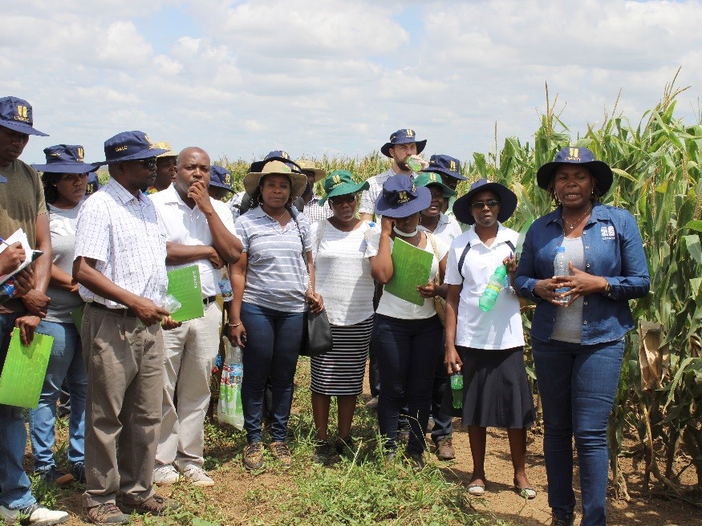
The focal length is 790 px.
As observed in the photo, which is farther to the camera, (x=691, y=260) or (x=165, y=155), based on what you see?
(x=165, y=155)

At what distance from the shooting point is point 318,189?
1280cm

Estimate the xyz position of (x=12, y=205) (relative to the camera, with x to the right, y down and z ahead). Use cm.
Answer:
(-182, -31, 433)

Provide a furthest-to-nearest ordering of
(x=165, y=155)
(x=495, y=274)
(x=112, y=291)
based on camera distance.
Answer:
(x=165, y=155), (x=495, y=274), (x=112, y=291)

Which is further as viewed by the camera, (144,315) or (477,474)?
(477,474)

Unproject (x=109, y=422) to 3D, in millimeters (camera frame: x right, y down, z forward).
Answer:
(-1311, 869, 4346)

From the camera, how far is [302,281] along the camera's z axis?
5477 mm

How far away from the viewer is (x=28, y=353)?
429 centimetres

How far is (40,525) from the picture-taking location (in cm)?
436

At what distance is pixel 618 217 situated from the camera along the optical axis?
4142 millimetres

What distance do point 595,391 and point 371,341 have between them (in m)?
1.90

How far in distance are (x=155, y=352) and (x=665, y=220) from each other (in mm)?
3047

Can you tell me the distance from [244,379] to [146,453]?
1140 millimetres

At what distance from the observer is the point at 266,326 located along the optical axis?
538cm

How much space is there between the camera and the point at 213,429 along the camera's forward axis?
247 inches

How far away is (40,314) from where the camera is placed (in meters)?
4.32

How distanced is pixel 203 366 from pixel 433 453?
193cm

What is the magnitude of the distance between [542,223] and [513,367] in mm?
1111

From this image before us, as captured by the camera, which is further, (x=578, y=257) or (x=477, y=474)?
(x=477, y=474)

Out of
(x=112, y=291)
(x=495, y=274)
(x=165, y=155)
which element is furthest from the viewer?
(x=165, y=155)

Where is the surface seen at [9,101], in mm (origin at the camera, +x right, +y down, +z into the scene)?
(-1845, -873, 4334)

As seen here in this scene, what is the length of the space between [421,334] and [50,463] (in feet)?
8.25

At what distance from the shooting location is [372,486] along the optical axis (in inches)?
188
